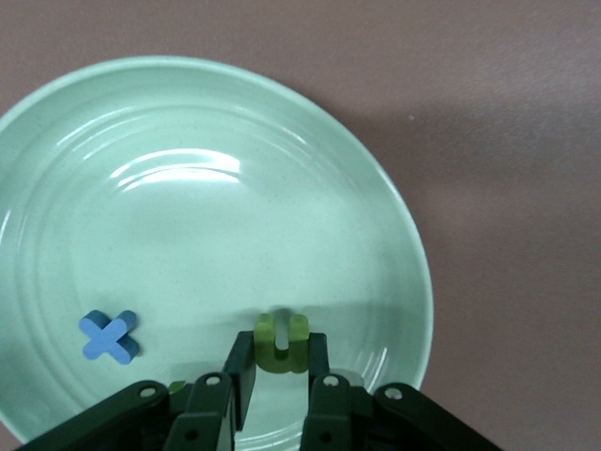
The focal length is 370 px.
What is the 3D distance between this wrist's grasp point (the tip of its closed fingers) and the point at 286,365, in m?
0.015

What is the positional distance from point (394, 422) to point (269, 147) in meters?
0.106

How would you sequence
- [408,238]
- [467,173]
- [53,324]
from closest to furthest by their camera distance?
[408,238]
[467,173]
[53,324]

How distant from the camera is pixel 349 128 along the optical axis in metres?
0.150

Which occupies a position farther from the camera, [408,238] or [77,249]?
[77,249]

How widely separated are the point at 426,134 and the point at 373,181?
1.50 inches

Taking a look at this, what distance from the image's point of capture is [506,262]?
159 mm

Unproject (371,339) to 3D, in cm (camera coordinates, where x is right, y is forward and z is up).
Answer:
(3.0, 15.9, -4.8)

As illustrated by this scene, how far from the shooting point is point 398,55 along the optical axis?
0.467 ft

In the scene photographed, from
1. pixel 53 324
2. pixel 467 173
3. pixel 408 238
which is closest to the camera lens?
pixel 408 238

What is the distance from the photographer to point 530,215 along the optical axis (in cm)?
15.3

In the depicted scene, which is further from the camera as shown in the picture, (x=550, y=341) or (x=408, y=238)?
(x=550, y=341)

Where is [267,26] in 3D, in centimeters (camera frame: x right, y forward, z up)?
(-1.4, 14.3, 8.0)

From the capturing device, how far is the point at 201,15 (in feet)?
0.472

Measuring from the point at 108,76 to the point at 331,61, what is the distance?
0.083 m

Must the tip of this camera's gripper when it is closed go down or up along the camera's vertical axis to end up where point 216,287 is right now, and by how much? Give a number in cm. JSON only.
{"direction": "up", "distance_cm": 3.6}

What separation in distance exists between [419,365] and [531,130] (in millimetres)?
104

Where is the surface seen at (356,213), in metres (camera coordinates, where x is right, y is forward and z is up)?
(0.021, 0.148, 0.006)

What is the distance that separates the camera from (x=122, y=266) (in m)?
0.167

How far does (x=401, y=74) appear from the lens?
0.472ft

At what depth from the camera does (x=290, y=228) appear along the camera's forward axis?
0.514ft

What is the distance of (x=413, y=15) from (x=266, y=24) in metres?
0.057

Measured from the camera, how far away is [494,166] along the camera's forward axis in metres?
0.150

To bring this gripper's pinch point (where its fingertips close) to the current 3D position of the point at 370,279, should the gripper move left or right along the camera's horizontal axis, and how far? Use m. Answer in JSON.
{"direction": "right", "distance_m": 0.039}

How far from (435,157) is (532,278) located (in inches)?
2.77

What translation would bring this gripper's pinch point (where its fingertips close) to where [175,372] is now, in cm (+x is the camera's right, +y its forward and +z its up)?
(-5.3, 1.3, -0.8)
